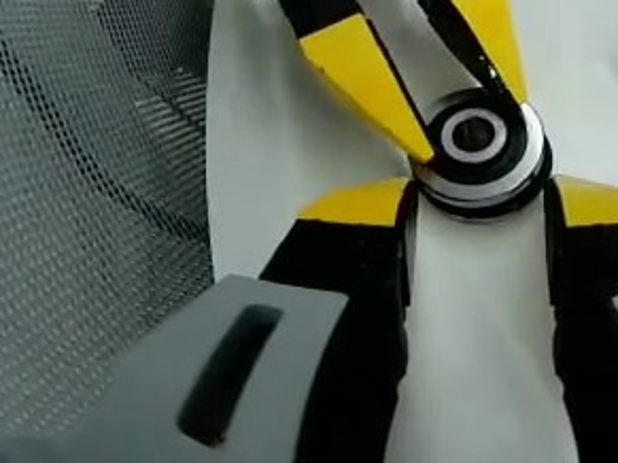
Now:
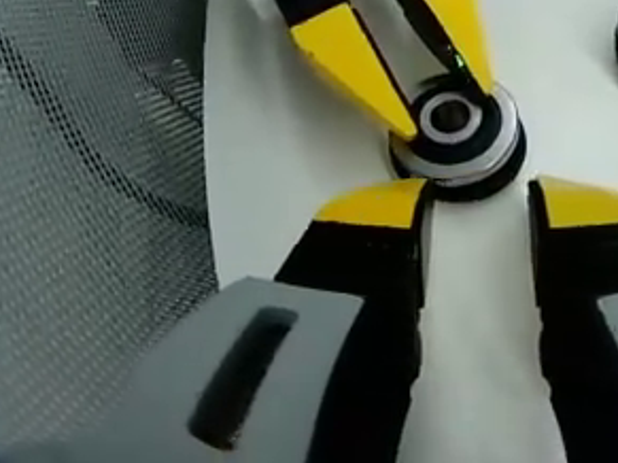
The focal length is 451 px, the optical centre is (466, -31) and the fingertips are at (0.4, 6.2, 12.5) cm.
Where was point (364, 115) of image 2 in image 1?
[375, 130]
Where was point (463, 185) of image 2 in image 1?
[486, 206]
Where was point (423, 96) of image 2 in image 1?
[445, 113]
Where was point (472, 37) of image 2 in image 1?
[506, 46]
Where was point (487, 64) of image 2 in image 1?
[521, 76]
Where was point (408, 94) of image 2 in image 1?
[425, 111]
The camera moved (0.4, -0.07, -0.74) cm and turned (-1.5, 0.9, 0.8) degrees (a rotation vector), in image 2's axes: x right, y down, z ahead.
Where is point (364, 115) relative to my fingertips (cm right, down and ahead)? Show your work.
In image 1: (375, 130)
Lens distortion: small
Without the rotation = (375, 130) rotated by (1.5, -0.9, -0.8) degrees = (371, 119)
Shift in x = 371 - 364 = 7 px, too small to triangulate
Depth by eye ~ 16.0 cm
Right of the camera ~ -3.9 cm
Down from the camera ~ 5.5 cm
From the fingertips = (right, down, depth) - fingertips = (-3.9, 5.5, 16.0) - (0.4, 6.2, 12.5) = (-4.3, -0.7, 3.5) cm
Between the fingers? no
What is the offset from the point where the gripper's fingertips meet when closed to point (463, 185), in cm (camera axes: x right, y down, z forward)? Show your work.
In image 1: (486, 206)
Lens distortion: too large to triangulate
Depth by eye ~ 12.1 cm
Right of the camera ~ -0.1 cm
Down from the camera ~ 6.3 cm
From the fingertips = (right, down, depth) - fingertips = (-0.1, 6.3, 12.1) - (0.4, 6.2, 12.5) = (-0.5, 0.1, -0.4) cm
Between the fingers? yes
